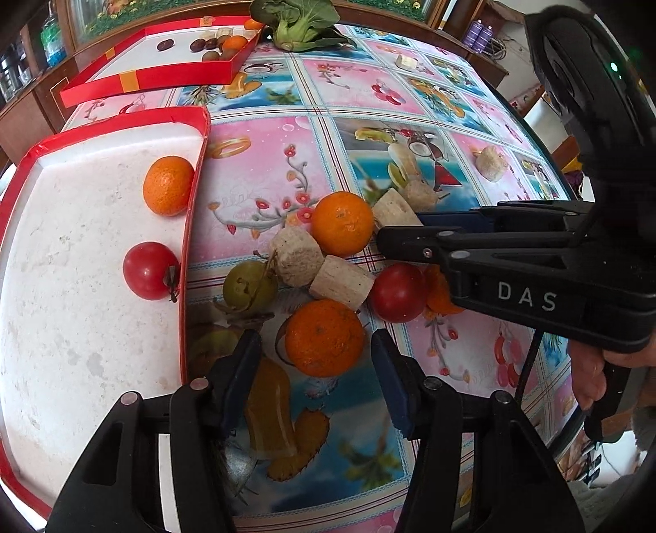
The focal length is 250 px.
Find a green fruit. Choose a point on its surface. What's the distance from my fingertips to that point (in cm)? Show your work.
Where the fingertips would meet: pixel (314, 334), depth ~ 13.1 cm
Green fruit: pixel (248, 285), depth ~ 11.2 cm
Forward = object depth - fingertip depth = 11.2 - 13.1 = -1.9 cm
Right of the fingertips ~ -3.0 cm
Down from the fingertips ~ -2.7 cm
Total distance = sqrt(forward**2 + right**2 + down**2) = sqrt((-1.9)**2 + (-3.0)**2 + (-2.7)**2) = 4.5 cm
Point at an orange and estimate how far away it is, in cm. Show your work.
Pixel: (324, 337)
Opposite edges: (295, 367), (352, 310)
Span in the image = sqrt((352 - 295)**2 + (367 - 310)**2) = 81 px
Real span ~ 3.5 cm
Distance = focal length * real span / span in the image = 250 * 3.5 / 81 = 10.8 cm
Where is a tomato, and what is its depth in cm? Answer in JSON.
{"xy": [398, 292], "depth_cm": 12.0}
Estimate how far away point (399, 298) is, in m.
0.119
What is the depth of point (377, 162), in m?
0.188
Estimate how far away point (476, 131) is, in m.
0.255
